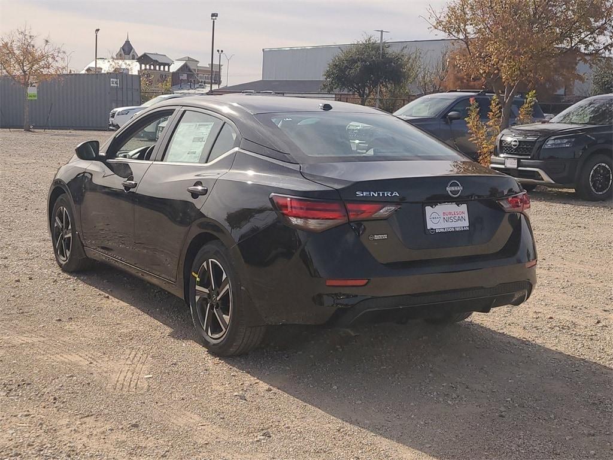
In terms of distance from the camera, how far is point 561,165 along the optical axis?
12.1 m

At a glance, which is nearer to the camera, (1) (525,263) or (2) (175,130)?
(1) (525,263)

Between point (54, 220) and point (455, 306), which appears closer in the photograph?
point (455, 306)

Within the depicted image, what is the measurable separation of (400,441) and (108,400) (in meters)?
1.54

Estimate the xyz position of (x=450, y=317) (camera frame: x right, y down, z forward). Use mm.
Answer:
(998, 608, 5270)

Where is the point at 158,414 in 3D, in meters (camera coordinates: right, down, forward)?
(-0.74, 0.93, 3.83)

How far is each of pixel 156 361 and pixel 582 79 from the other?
697 inches

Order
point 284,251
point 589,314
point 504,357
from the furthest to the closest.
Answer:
1. point 589,314
2. point 504,357
3. point 284,251

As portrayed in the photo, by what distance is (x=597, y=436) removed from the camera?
3.74 metres

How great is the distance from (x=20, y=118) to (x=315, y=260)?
38327 mm

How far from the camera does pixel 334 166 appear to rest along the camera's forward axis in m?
4.30

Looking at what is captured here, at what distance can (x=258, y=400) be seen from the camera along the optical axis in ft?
13.3

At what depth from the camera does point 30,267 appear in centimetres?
684

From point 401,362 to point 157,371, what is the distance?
4.85 feet

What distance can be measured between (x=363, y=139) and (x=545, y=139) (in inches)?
319

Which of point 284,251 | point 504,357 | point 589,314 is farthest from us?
point 589,314

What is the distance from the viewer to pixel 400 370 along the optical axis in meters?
4.55

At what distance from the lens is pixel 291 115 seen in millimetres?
4980

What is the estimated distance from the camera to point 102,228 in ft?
19.3

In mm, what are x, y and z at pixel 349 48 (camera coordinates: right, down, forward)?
(2839, -12010, 50438)

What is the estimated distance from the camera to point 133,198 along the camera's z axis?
17.7 ft

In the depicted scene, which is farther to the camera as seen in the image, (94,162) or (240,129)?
(94,162)

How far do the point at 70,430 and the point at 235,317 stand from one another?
3.81 ft
